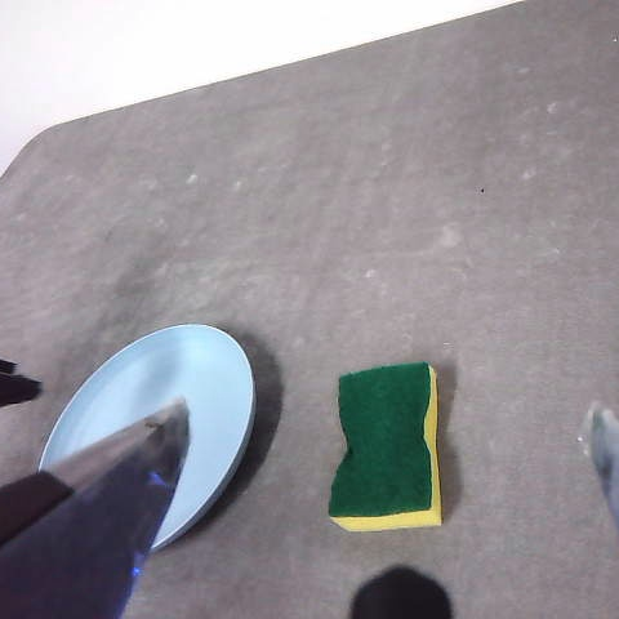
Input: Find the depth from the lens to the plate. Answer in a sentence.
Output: I'd say 49.8 centimetres.
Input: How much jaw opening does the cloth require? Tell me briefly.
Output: 6.0 centimetres wide.
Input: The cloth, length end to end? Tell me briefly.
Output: Estimated 10.4 centimetres.
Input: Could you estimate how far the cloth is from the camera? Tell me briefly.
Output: Somewhere near 36.7 centimetres.
